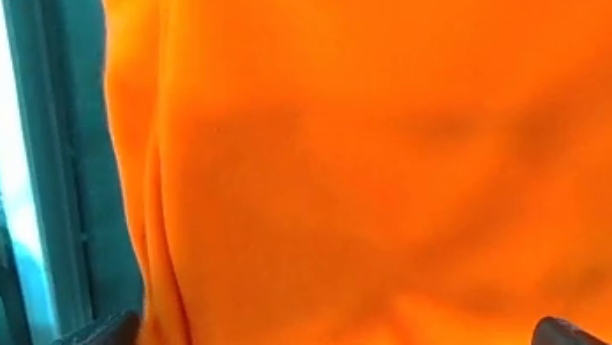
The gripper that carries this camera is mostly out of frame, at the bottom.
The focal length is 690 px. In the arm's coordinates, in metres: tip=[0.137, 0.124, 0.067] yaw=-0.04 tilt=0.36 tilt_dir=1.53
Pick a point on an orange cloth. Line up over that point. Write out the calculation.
Orange cloth: at (454, 81)
Going straight down, the gripper lands at: (338, 277)
Error right in the picture ~ 0.026 m
Error up in the picture ~ 0.046 m
Picture right, in the arm's axes = (cos(yaw), sin(yaw)) = (cos(-0.04), sin(-0.04)) = (0.999, -0.040)
Picture up, in the arm's axes = (-sin(yaw), cos(yaw)) = (0.040, 0.999)
Move = error right * picture right + error up * picture up = 0.026 * (0.999, -0.040) + 0.046 * (0.040, 0.999) = (0.028, 0.045) m
Target = tip + move = (0.137, 0.124) + (0.028, 0.045) = (0.165, 0.169) m
Distance to move = sqrt(0.028**2 + 0.045**2) = 0.053 m
Lined up to begin with (within 0.02 m)? 0.053 >= 0.02, so no
